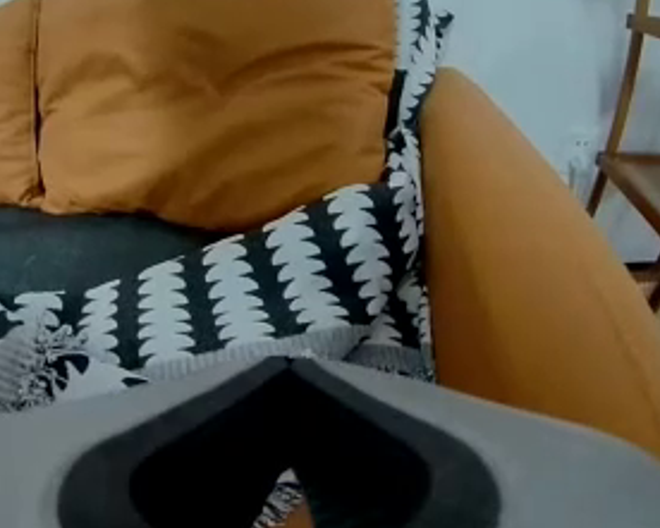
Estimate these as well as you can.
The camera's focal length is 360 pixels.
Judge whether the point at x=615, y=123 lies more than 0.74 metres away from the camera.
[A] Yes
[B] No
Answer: B
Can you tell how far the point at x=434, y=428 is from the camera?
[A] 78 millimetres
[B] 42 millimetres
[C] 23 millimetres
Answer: A
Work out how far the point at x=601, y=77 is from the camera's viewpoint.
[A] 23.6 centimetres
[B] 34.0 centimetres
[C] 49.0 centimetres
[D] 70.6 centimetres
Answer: C
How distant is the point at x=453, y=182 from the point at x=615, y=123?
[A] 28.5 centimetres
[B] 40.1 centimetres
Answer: B
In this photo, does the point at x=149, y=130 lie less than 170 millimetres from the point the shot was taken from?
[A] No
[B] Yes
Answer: A
